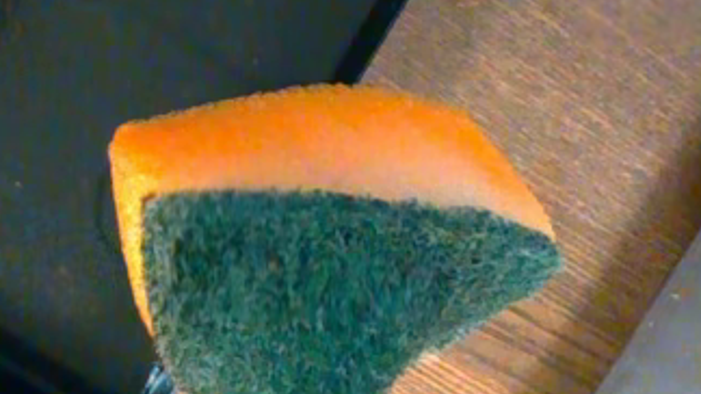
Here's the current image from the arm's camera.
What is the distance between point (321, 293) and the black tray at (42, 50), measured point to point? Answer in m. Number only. 0.209
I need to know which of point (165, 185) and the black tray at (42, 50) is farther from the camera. black tray at (42, 50)
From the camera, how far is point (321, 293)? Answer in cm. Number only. 6.5
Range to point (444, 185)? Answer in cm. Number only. 6.7
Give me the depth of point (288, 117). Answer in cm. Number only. 7.1
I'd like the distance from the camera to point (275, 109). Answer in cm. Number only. 7.3
